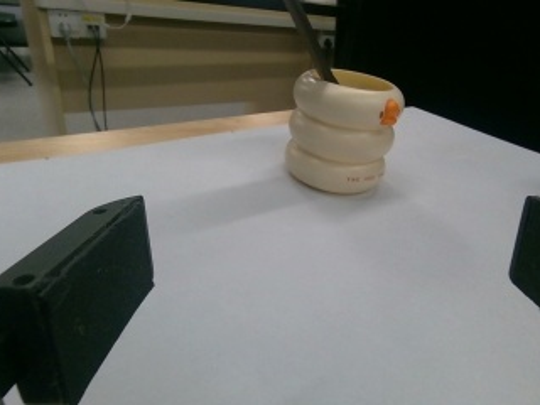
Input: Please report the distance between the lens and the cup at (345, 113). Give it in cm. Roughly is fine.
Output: Estimated at 31 centimetres.
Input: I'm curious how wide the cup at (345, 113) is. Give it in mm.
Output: 97 millimetres wide.
